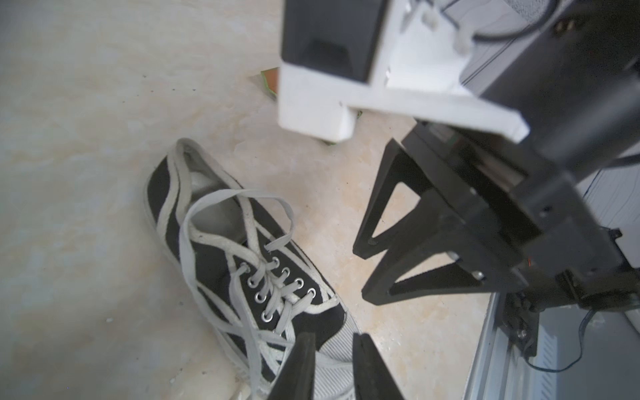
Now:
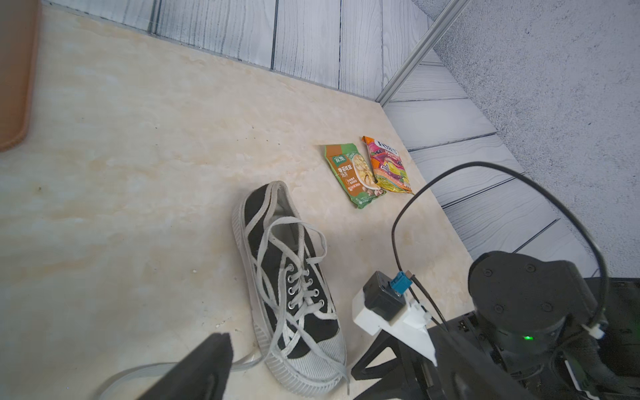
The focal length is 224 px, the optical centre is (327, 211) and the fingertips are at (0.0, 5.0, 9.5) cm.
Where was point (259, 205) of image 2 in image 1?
[166, 190]
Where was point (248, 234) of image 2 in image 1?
[165, 240]
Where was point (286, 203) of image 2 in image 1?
[211, 172]
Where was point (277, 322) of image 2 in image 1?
[247, 352]
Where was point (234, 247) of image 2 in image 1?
[164, 260]
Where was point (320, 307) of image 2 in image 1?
[312, 299]
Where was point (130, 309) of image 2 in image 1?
out of view
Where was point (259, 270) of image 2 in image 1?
[194, 290]
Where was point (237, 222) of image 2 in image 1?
[150, 225]
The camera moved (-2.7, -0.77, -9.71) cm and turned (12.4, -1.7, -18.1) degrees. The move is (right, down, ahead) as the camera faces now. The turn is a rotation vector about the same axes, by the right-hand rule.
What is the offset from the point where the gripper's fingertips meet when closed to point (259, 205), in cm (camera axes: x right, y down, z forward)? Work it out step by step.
In image 1: (166, 190)
Lens distortion: small
With the camera's turn undone = (166, 190) rotated by (-12.4, 1.7, 18.1) degrees = (185, 192)
Parallax in x = 185 - 259 = -74 px
Pixels from centre = 185 - 327 = -142 px
Depth = (focal length × move right - pixels from centre × move ahead) / parallax = (224 × (-2.7) - (-142) × (-9.71)) / (-74) = (-604.8 - 1378.82) / (-74) = -1983.62 / (-74) = 26.8 cm
Right of the camera = (x - centre x) × depth / focal length = (259 - 327) × 26.8 / 224 = -8.1 cm
Down from the camera = (y - centre y) × depth / focal length = (205 - 211) × 26.8 / 224 = -0.7 cm
Offset = (right, down, depth) - fingertips = (-8.1, -0.7, 26.8) - (0.0, 5.0, 9.5) = (-8.1, -5.7, 17.3) cm
Would the fingertips close on that exact spot? no
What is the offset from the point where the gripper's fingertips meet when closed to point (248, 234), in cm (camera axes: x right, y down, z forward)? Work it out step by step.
In image 1: (165, 240)
Lens distortion: small
With the camera's turn undone = (165, 240) rotated by (-12.4, 1.7, 18.1) degrees = (162, 237)
Parallax in x = 162 - 248 = -86 px
Pixels from centre = 162 - 327 = -165 px
Depth = (focal length × move right - pixels from centre × move ahead) / parallax = (224 × (-2.7) - (-165) × (-9.71)) / (-86) = (-604.8 - 1602.15) / (-86) = -2206.95 / (-86) = 25.7 cm
Right of the camera = (x - centre x) × depth / focal length = (248 - 327) × 25.7 / 224 = -9.1 cm
Down from the camera = (y - centre y) × depth / focal length = (234 - 211) × 25.7 / 224 = 2.6 cm
Offset = (right, down, depth) - fingertips = (-9.1, 2.6, 25.7) - (0.0, 5.0, 9.5) = (-9.1, -2.4, 16.2) cm
Would the fingertips close on that exact spot? no
